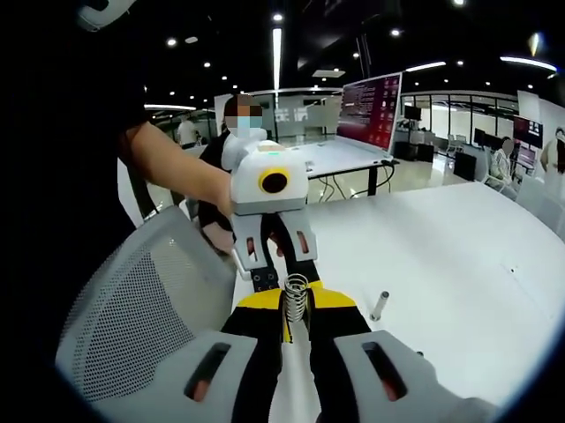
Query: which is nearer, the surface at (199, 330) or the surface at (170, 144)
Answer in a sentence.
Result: Pretty sure it's the surface at (199, 330).
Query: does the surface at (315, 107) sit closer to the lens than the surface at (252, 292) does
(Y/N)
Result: N
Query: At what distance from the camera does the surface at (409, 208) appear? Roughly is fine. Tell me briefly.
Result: 19 inches from the camera.
